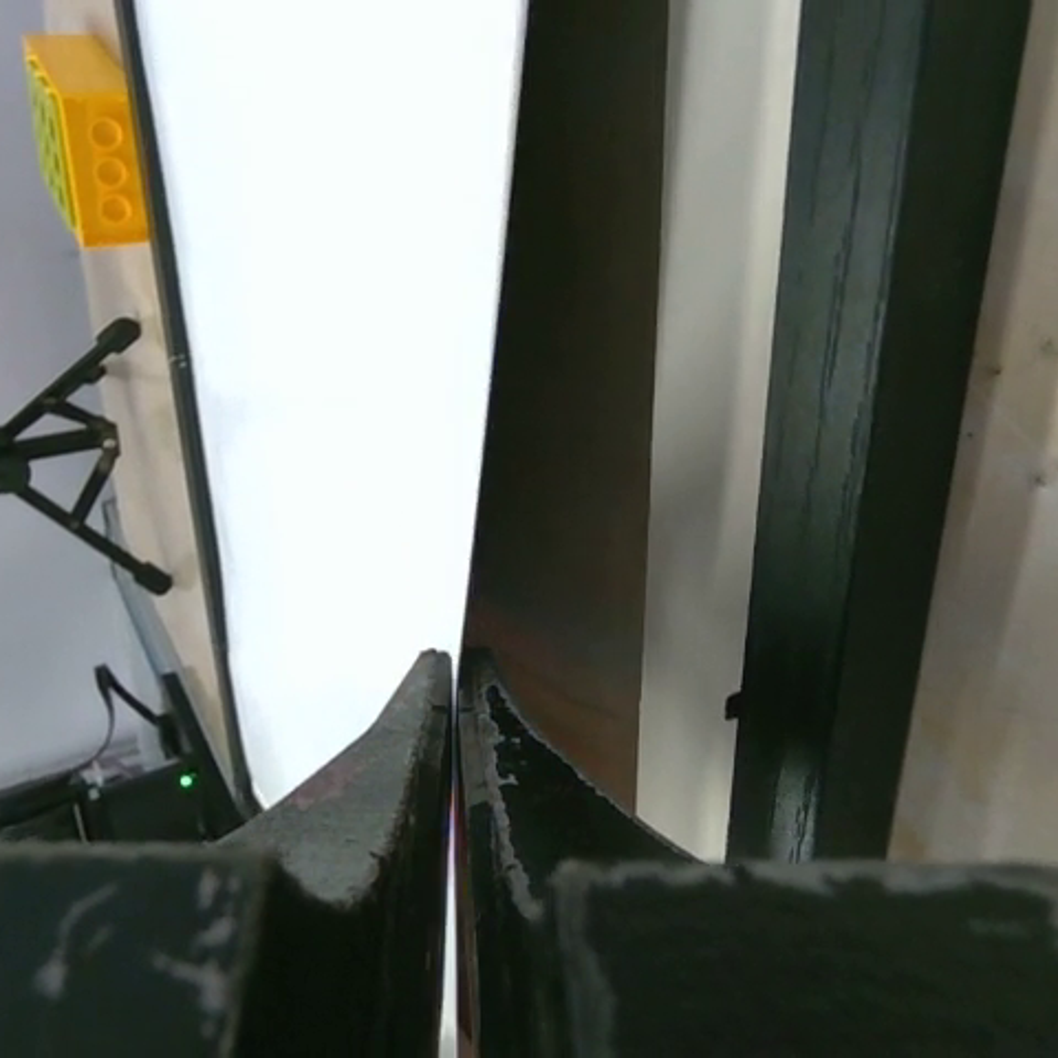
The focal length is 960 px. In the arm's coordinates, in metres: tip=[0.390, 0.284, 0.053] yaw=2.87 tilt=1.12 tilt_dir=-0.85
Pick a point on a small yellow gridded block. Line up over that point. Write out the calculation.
Small yellow gridded block: pixel (73, 87)
Going straight down, the gripper lands at: (618, 623)
Error right in the image ~ -0.336 m
Error up in the image ~ 0.106 m
Image right, in the arm's axes = (cos(yaw), sin(yaw)) = (cos(2.87), sin(2.87)) = (-0.963, 0.268)
Image up, in the arm's axes = (-sin(yaw), cos(yaw)) = (-0.268, -0.963)
Move = error right * image right + error up * image up = -0.336 * (-0.963, 0.268) + 0.106 * (-0.268, -0.963) = (0.295, -0.192) m
New position = tip + move = (0.390, 0.284) + (0.295, -0.192) = (0.685, 0.092) m
Distance to move = sqrt(0.295**2 + (-0.192)**2) = 0.352 m
Lined up already (within 0.02 m)? 0.352 >= 0.02, so no
